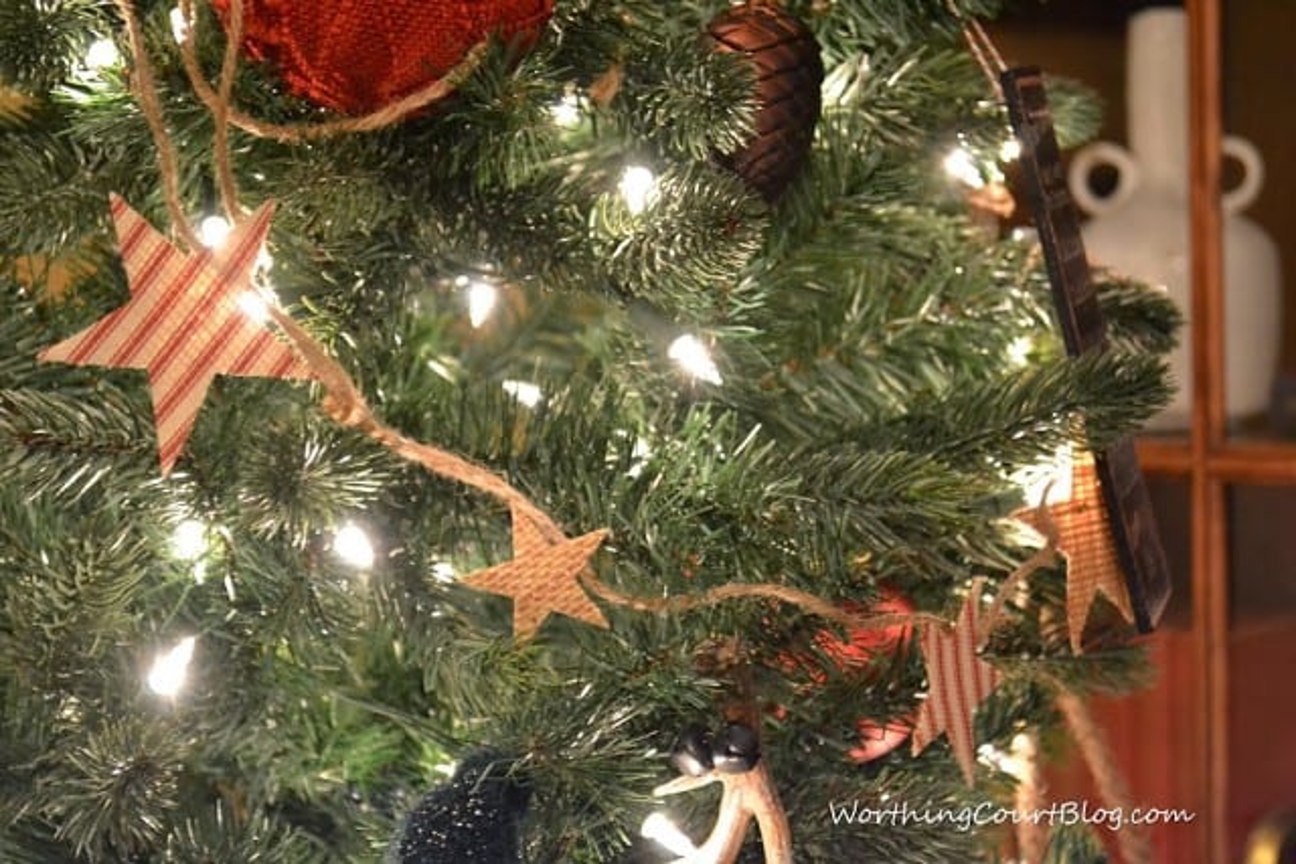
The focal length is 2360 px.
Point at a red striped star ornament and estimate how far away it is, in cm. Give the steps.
Position in the image: (185, 322)
Endpoints: (163, 472), (266, 203)
Apparent span = √((266 − 163)² + (472 − 203)²) = 288 px
Physical span ≈ 9.6 cm
Distance = focal length × physical span / apparent span = 2360 × 9.6 / 288 = 78.7 cm
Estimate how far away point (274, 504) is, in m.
0.82
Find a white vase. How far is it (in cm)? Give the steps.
Position in the image: (1163, 219)
Endpoints: (1130, 21), (1244, 417)
Apparent span = √((1244 − 1130)² + (417 − 21)²) = 412 px
Physical span ≈ 30.1 cm
Distance = focal length × physical span / apparent span = 2360 × 30.1 / 412 = 172.4 cm
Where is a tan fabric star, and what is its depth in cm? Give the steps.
Position in the image: (954, 684)
Endpoints: (968, 784), (977, 579)
Apparent span = √((977 − 968)² + (784 − 579)²) = 205 px
Physical span ≈ 7.5 cm
Distance = focal length × physical span / apparent span = 2360 × 7.5 / 205 = 86.3 cm
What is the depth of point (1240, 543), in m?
1.72
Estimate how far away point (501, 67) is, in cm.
82.5
